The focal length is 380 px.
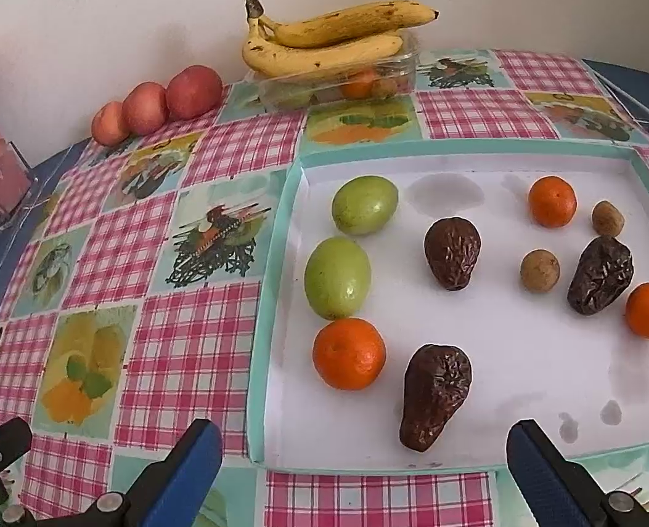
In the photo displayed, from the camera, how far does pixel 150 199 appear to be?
360 mm

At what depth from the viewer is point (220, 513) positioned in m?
0.171

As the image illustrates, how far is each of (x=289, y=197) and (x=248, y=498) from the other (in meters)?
0.199

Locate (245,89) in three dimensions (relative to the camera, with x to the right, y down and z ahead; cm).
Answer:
(-11.1, -24.2, 47.6)

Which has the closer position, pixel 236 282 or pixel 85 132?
pixel 236 282

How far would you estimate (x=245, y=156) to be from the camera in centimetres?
35.2

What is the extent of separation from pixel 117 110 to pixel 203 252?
1.146 feet

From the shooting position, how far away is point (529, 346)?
18.6 centimetres

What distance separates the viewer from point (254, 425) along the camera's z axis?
0.576 ft

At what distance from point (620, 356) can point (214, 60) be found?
0.575 metres

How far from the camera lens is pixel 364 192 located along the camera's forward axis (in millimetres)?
240

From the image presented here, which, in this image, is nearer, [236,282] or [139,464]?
[139,464]

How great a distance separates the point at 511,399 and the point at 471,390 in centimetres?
2.3

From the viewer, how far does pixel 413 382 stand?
170mm

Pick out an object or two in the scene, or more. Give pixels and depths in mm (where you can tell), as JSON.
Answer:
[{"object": "wrinkled dark fruit", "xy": [435, 396], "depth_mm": 161}, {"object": "orange", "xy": [349, 354], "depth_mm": 180}, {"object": "tray", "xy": [265, 328], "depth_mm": 213}, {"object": "clear box", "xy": [339, 82]}]

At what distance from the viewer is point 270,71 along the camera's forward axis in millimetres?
346

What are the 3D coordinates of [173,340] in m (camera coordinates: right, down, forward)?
(-0.108, 0.051, 0.251)

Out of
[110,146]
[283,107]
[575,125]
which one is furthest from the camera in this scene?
[110,146]
